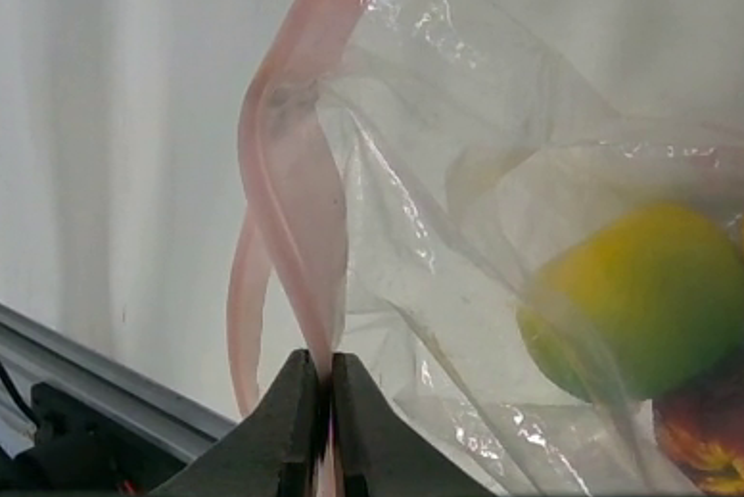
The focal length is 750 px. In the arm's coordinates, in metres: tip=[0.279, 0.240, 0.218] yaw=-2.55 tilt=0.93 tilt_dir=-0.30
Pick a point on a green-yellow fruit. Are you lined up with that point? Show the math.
Green-yellow fruit: pixel (654, 290)
Spot straight below the gripper: (616, 252)
Offset right in the image ≈ 0.015 m
Offset up in the image ≈ -0.012 m
Image right, in the arm's axes = (cos(yaw), sin(yaw)) = (cos(-2.55), sin(-2.55)) = (-0.830, -0.558)
Image up, in the arm's axes = (-sin(yaw), cos(yaw)) = (0.558, -0.830)
Move = offset right * image right + offset up * image up = 0.015 * (-0.830, -0.558) + (-0.012) * (0.558, -0.830) = (-0.019, 0.002) m
New position = tip + move = (0.279, 0.240) + (-0.019, 0.002) = (0.260, 0.242) m
Length of the move = sqrt((-0.019)^2 + 0.002^2) = 0.019 m
Lined up (within 0.02 m)? 0.019 < 0.02, so yes
